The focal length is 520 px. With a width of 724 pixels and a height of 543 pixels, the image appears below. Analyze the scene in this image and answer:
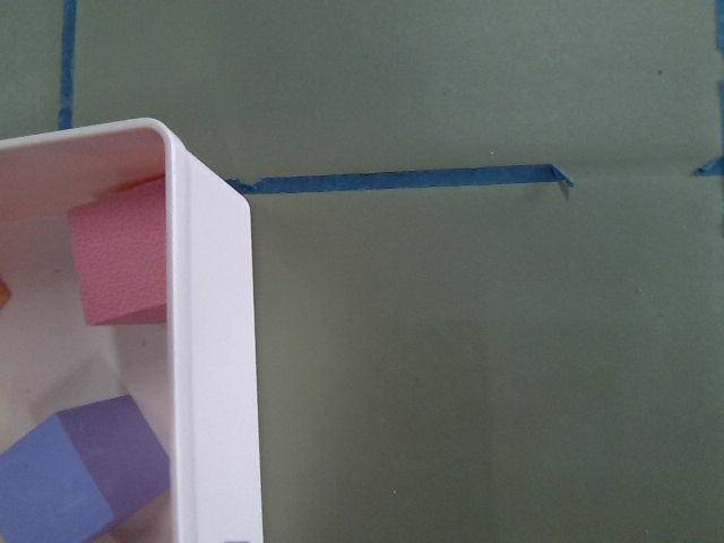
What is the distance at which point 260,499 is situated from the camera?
301mm

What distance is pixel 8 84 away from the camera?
14.15 inches

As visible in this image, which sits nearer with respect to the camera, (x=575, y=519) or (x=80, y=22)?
(x=575, y=519)

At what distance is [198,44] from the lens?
335 mm

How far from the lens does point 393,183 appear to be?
0.999 ft

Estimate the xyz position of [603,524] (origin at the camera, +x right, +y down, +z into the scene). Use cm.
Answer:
(12.4, 13.2, 27.0)

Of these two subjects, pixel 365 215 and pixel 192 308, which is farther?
pixel 365 215

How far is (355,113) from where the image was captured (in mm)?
312

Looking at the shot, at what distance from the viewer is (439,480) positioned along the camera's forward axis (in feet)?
0.941

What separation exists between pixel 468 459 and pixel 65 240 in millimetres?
284

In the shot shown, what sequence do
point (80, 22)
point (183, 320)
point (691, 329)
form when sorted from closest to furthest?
point (183, 320), point (691, 329), point (80, 22)

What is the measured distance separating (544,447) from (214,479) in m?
0.169

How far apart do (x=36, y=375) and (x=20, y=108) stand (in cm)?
18.1

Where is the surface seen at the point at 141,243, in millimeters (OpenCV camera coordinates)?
(-109, -13, 258)

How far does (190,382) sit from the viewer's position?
219 mm

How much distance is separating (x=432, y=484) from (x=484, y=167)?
17.8 centimetres

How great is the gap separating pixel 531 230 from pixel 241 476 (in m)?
0.203

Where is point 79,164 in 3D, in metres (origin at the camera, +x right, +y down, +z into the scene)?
(-0.138, -0.051, 0.254)

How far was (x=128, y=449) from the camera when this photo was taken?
0.946 ft

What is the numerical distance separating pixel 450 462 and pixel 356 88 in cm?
22.1

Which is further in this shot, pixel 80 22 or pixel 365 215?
pixel 80 22

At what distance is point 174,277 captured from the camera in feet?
0.688

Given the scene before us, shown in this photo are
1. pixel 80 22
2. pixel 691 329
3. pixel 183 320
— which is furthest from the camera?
pixel 80 22
